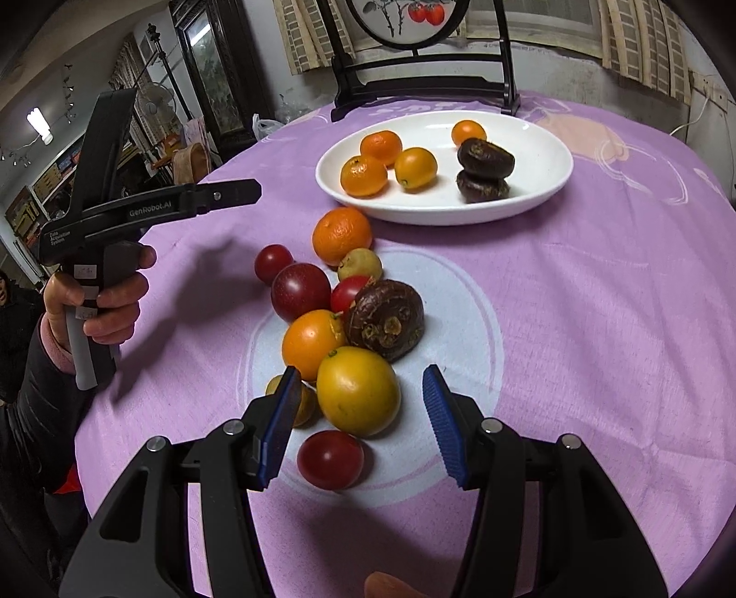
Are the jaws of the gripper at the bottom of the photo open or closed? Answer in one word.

Open

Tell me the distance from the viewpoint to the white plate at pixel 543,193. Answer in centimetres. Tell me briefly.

Roughly 15.2 centimetres from the viewpoint.

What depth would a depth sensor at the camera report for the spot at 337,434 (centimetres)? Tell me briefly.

Estimated at 11.2 centimetres.

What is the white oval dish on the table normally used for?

It is normally used for holding or serving food.

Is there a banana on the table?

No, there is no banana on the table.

